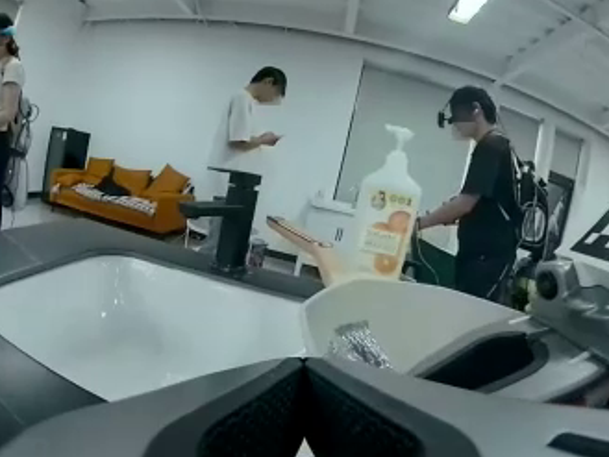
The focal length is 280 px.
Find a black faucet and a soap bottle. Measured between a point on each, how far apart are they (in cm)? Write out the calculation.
Black faucet: at (236, 211), depth ≈ 45.3 cm
Soap bottle: at (389, 195), depth ≈ 42.5 cm
Offset in the image plane ≈ 24.7 cm
Depth offset = 45.3 - 42.5 = 2.8 cm
Total distance = √(offset in the image plane² + depth offset²) = √(24.7² + 2.8²) = 24.9 cm
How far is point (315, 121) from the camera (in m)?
3.106
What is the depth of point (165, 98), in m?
3.116
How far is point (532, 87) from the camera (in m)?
2.662
